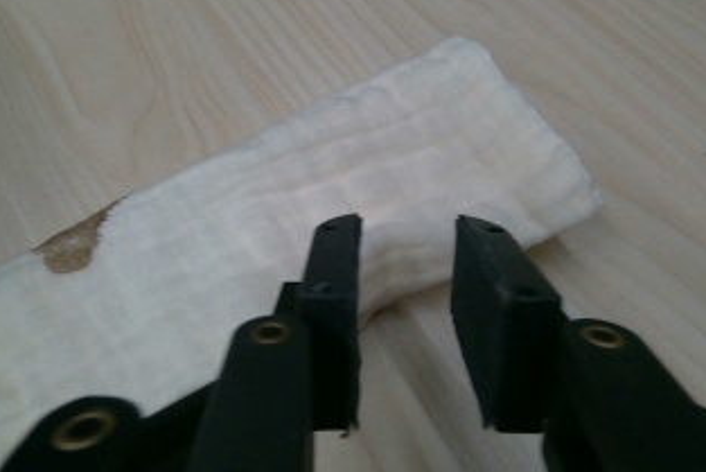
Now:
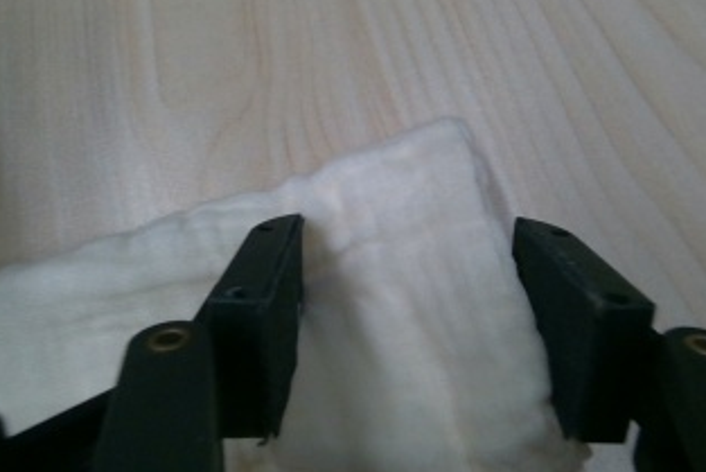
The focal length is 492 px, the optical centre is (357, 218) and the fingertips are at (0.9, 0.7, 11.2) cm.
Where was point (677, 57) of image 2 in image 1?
out of view
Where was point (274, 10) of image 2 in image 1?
[152, 32]
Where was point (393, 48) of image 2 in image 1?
[252, 36]
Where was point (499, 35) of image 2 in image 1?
[326, 9]
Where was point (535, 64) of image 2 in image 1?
[357, 22]
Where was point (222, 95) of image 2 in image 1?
[130, 99]
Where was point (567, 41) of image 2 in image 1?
[374, 3]
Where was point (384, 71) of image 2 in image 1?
[250, 52]
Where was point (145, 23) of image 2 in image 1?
[50, 65]
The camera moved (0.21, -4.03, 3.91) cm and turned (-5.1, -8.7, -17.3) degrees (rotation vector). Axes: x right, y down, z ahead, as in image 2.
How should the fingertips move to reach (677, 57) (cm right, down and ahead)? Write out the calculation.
Match in image 1: out of view, so can't triangulate
Estimated depth ≈ 13.5 cm
Right of the camera = (x − centre x) × depth / focal length = (677 − 357) × 13.5 / 492 = 8.8 cm
Down from the camera = (y − centre y) × depth / focal length = (57 − 218) × 13.5 / 492 = -4.4 cm
From the fingertips = (right, down, depth) − fingertips = (8.8, -4.4, 13.5) − (0.9, 0.7, 11.2) = (7.9, -5.1, 2.3) cm
Between the fingers? no
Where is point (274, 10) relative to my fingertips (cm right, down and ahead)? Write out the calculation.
Match in image 1: (152, 32)
Lens distortion: small
Corrected for the turn = (152, 32) rotated by (5.1, 8.7, 17.3) degrees = (297, -53)
Disparity in y = -53 − 10 = -63 px
Pixels from centre = -53 − 218 = -271 px
Depth = (focal length × move down − pixels from centre × move ahead) / disparity = (492 × (-4.03) − (-271) × 3.91) / (-63) = (-1982.76 − (-1059.61)) / (-63) = -923.15 / (-63) = 14.7 cm
Right of the camera = (x − centre x) × depth / focal length = (274 − 357) × 14.7 / 492 = -2.5 cm
Down from the camera = (y − centre y) × depth / focal length = (10 − 218) × 14.7 / 492 = -6.2 cm
From the fingertips = (right, down, depth) − fingertips = (-2.5, -6.2, 14.7) − (0.9, 0.7, 11.2) = (-3.4, -6.9, 3.5) cm
Between the fingers? no
